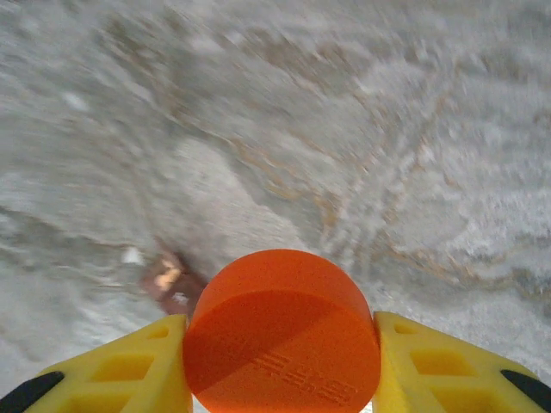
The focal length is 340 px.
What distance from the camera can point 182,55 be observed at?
12.90 inches

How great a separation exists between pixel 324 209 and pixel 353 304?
0.714ft

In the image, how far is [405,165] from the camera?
277 mm

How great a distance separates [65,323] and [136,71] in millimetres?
274

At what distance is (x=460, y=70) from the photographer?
0.269 m

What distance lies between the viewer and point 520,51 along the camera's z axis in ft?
0.851

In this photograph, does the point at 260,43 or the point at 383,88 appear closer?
the point at 383,88

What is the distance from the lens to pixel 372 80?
285mm

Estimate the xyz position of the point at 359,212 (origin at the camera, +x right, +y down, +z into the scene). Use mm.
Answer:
(70, 4, 285)

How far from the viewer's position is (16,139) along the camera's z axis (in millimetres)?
374

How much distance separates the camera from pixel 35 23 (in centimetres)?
37.1

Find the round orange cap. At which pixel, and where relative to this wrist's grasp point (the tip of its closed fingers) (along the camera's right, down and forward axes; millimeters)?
(282,340), offset (0, -6, -19)

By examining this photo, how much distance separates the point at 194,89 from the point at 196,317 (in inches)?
11.42

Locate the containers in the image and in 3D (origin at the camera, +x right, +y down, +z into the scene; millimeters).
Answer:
[172,284], at (-94, 70, 303)

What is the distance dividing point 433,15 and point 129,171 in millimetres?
311

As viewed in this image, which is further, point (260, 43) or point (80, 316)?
point (80, 316)

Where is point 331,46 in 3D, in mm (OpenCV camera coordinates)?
(48, -141, 294)

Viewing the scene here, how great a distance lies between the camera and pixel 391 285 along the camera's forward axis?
0.910 ft
